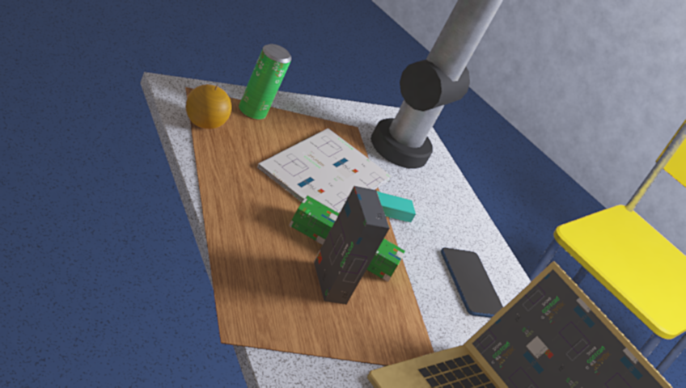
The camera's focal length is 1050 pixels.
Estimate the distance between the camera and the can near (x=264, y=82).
1.84 m
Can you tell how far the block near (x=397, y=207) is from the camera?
1.81 m
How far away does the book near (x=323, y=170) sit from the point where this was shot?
1.83 m
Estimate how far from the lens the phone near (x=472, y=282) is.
1.76 m
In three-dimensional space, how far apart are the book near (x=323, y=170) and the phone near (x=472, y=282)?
0.32 m
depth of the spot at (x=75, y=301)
2.67 m
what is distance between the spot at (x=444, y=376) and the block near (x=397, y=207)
0.37 m
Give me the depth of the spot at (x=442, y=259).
1.79 m
